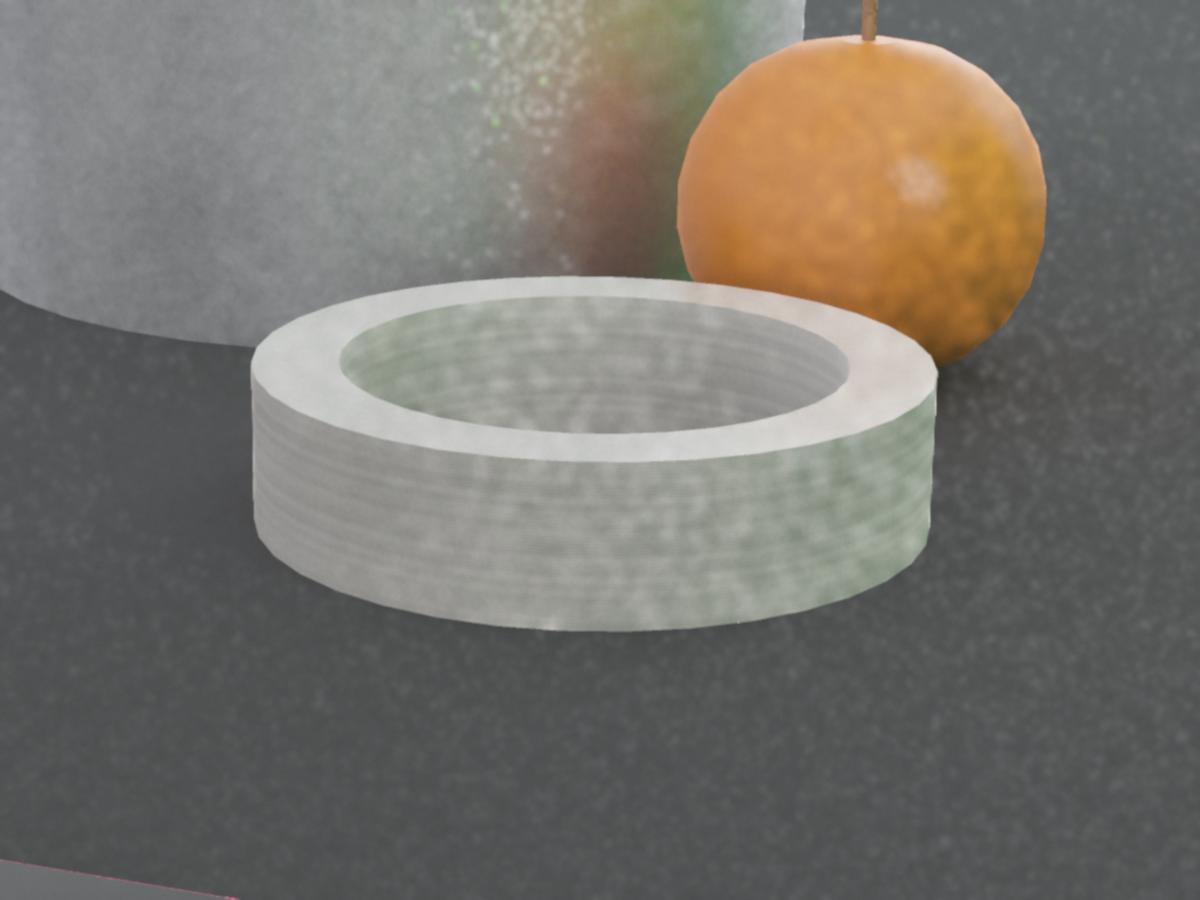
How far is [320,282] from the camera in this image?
539mm

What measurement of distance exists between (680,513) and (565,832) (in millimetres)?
70

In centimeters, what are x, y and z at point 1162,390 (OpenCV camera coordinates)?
(9.8, -1.0, 52.8)

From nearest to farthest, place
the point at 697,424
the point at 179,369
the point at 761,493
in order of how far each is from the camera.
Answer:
the point at 761,493
the point at 697,424
the point at 179,369

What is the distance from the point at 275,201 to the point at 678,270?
78mm

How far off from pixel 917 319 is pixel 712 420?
0.042m

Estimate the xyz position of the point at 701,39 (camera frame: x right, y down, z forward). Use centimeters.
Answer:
(1.8, -7.5, 55.2)

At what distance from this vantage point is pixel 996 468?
1.585 feet

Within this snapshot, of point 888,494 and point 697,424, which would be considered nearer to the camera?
point 888,494

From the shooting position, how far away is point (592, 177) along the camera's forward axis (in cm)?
54.4

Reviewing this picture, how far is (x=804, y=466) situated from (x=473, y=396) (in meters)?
0.089

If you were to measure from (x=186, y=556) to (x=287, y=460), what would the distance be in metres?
0.022

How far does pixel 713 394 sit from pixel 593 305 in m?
0.024

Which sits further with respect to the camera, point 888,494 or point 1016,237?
point 1016,237

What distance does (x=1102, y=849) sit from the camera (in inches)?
13.61

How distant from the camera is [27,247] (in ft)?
1.861

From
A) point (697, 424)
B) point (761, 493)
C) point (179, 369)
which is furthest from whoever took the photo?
point (179, 369)

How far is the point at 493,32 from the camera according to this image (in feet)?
1.732

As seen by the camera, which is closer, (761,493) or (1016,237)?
(761,493)

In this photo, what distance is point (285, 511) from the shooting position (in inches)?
16.98

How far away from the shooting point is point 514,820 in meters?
0.351

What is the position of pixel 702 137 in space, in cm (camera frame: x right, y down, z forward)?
(1.7, -5.3, 51.7)

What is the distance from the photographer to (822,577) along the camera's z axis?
0.420 m
